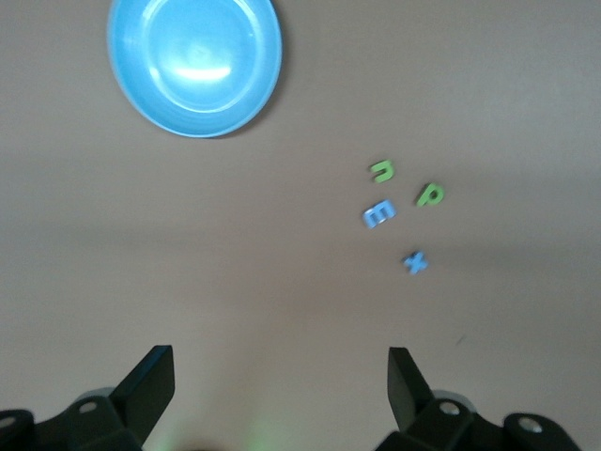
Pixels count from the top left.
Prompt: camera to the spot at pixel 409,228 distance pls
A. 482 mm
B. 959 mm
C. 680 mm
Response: A

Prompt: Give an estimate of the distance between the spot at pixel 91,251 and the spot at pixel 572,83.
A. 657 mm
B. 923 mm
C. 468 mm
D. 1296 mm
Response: A

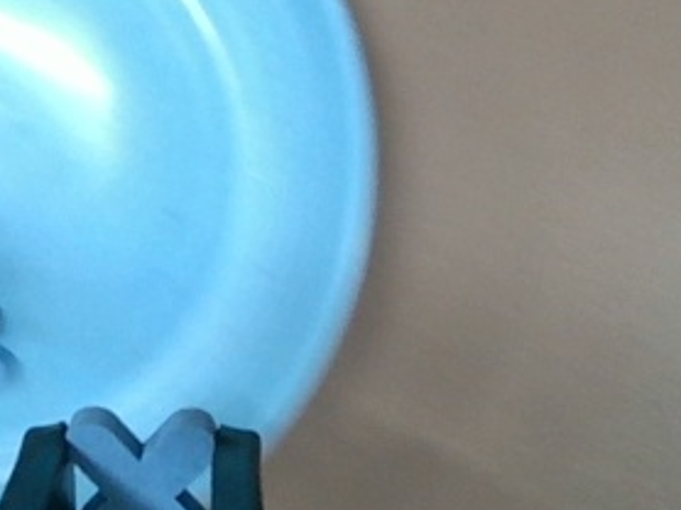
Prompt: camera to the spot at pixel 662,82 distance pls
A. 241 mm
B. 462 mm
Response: A

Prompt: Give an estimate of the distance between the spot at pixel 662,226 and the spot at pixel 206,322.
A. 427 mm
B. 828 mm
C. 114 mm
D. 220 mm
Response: C

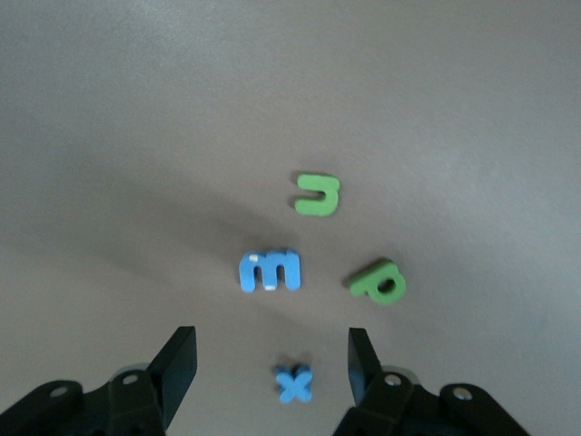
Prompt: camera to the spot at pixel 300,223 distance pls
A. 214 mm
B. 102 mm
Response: A

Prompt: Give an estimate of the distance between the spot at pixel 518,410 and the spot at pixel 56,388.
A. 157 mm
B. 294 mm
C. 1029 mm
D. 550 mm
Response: B

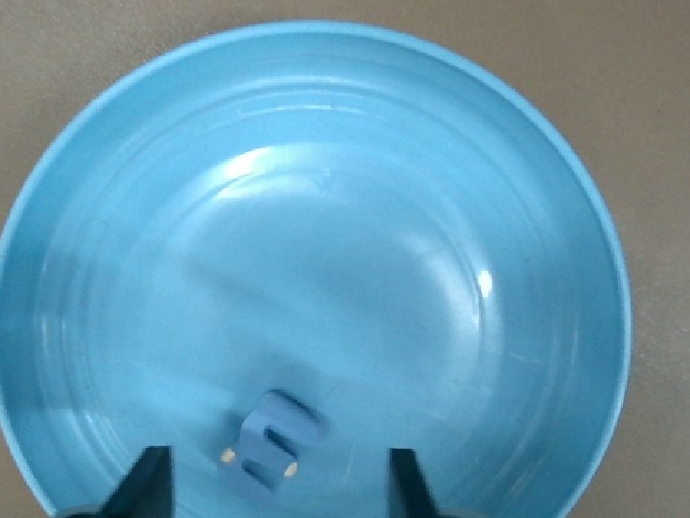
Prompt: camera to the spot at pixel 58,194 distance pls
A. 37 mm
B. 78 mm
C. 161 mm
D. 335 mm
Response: C

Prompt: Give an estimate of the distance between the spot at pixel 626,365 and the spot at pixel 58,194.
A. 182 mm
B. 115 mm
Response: A

